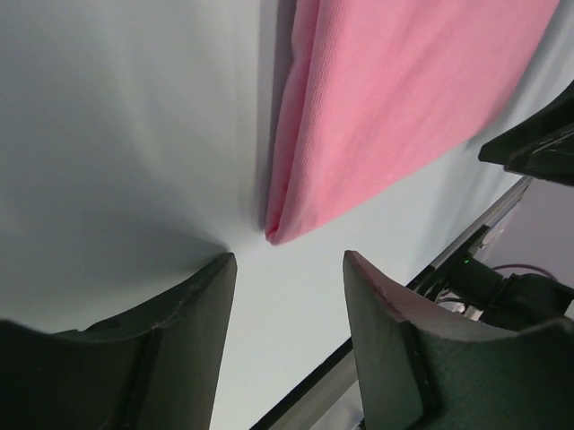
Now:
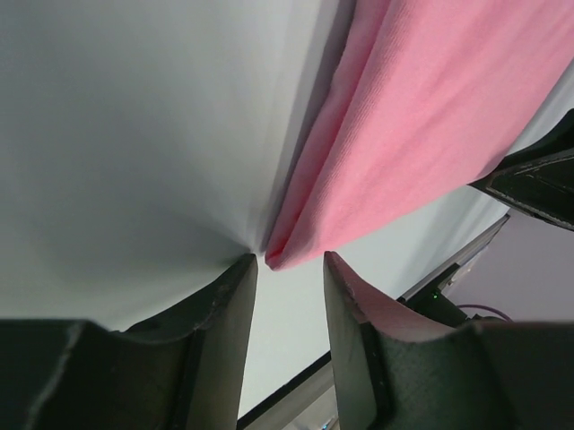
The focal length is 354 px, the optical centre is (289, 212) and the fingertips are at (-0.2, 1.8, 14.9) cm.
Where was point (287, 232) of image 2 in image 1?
[280, 206]
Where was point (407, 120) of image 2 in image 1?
[381, 75]
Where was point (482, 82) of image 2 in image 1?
[460, 26]
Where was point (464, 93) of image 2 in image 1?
[440, 40]
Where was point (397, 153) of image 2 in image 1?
[381, 111]
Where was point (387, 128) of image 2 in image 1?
[357, 85]
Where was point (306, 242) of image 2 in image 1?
[299, 212]
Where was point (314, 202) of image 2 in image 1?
[299, 172]
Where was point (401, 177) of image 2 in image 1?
[391, 137]
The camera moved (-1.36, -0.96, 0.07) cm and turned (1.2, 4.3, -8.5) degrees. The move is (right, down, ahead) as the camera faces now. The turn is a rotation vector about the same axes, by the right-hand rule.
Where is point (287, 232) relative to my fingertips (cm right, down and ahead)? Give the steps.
Same point in image 1: (280, 206)
Lens distortion: small
With the camera's turn undone = (280, 206) rotated by (-1.2, -4.3, 8.5) degrees = (254, 210)
Disparity in x = 254 - 287 = -33 px
Pixels from centre = 254 - 289 = -35 px
Depth = (focal length * move right - pixels from centre * move ahead) / disparity = (354 * (-1.36) - (-35) * 0.07) / (-33) = (-481.44 - (-2.45)) / (-33) = -478.99 / (-33) = 14.5 cm
Right of the camera = (x - centre x) * depth / focal length = (287 - 289) * 14.5 / 354 = -0.1 cm
Down from the camera = (y - centre y) * depth / focal length = (232 - 212) * 14.5 / 354 = 0.8 cm
Offset = (right, down, depth) - fingertips = (-0.1, 0.8, 14.5) - (-0.2, 1.8, 14.9) = (0.1, -1.0, -0.4) cm
Is that point where the fingertips would close? yes
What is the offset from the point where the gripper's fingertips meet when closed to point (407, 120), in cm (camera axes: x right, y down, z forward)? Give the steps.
Same point in image 1: (381, 75)
Lens distortion: small
With the camera's turn undone = (381, 75) rotated by (-1.2, -4.3, 8.5) degrees = (371, 99)
Disparity in x = 371 - 407 = -36 px
Pixels from centre = 371 - 289 = 82 px
Depth = (focal length * move right - pixels from centre * move ahead) / disparity = (354 * (-1.36) - 82 * 0.07) / (-36) = (-481.44 - 5.74) / (-36) = -487.18 / (-36) = 13.5 cm
Right of the camera = (x - centre x) * depth / focal length = (407 - 289) * 13.5 / 354 = 4.5 cm
Down from the camera = (y - centre y) * depth / focal length = (120 - 212) * 13.5 / 354 = -3.5 cm
Offset = (right, down, depth) - fingertips = (4.5, -3.5, 13.5) - (-0.2, 1.8, 14.9) = (4.7, -5.3, -1.4) cm
Is that point where the fingertips would close? no
